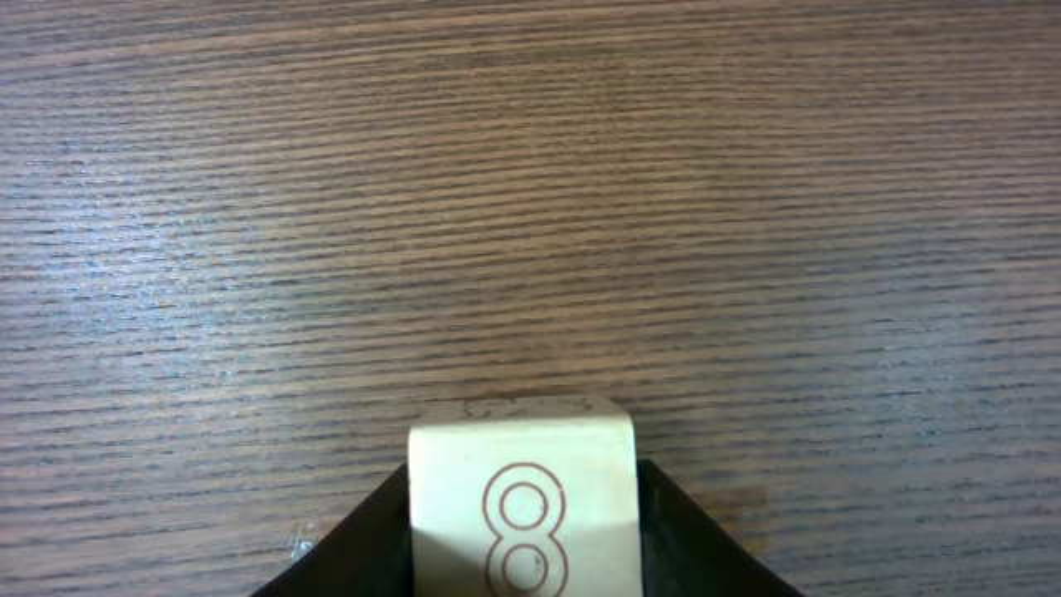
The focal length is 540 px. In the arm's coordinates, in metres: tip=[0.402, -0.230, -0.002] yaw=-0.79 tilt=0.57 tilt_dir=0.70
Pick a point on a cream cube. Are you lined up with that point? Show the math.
Cream cube: at (523, 496)
Where the gripper would land: (526, 490)
Gap right in the image ≈ -0.002 m
Gap up in the image ≈ 0.005 m
Image right, in the arm's axes = (cos(yaw), sin(yaw)) = (cos(-0.79), sin(-0.79)) = (0.704, -0.710)
Image up, in the arm's axes = (-sin(yaw), cos(yaw)) = (0.710, 0.704)
Move = gap right × image right + gap up × image up = -0.002 × (0.704, -0.710) + 0.005 × (0.710, 0.704) = (0.002, 0.005) m
Goal = tip + move = (0.402, -0.230) + (0.002, 0.005) = (0.404, -0.225) m
Length of the move = √(0.002² + 0.005²) = 0.005 m
Lined up (within 0.02 m)? 0.005 < 0.02, so yes
